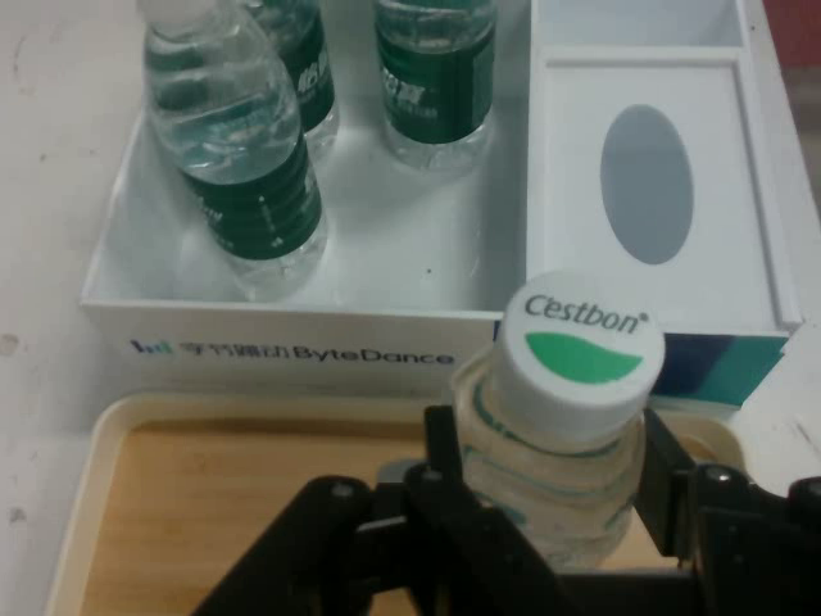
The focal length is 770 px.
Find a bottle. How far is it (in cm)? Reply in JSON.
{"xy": [552, 403], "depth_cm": 14.2}
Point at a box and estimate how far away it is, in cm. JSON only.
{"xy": [429, 256], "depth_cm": 42.6}
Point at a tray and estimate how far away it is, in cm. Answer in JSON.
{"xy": [189, 474], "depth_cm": 37.3}
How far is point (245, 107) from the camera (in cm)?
31.6
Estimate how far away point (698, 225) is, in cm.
34.2
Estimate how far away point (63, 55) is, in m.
0.522
